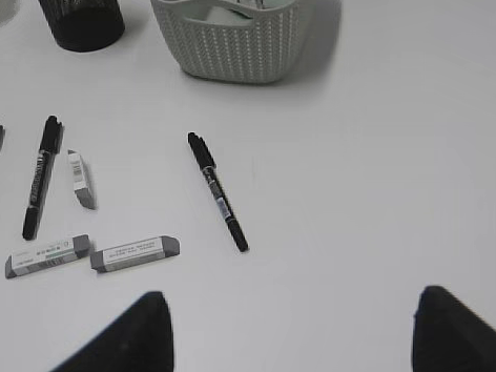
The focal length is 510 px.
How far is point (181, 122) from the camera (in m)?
0.496
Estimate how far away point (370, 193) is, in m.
0.440
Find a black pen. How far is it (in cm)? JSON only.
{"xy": [205, 160], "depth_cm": 45.4}
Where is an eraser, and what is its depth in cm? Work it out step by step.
Location: (125, 255)
Edges: (92, 264), (178, 243)
Span in the image = √((178 − 92)² + (264 − 243)²) = 89 px
Actual span ≈ 6.5 cm
Distance from the camera = focal length × actual span ÷ span in the image = 510 × 6.5 ÷ 89 = 37.2 cm
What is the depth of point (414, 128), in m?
0.488
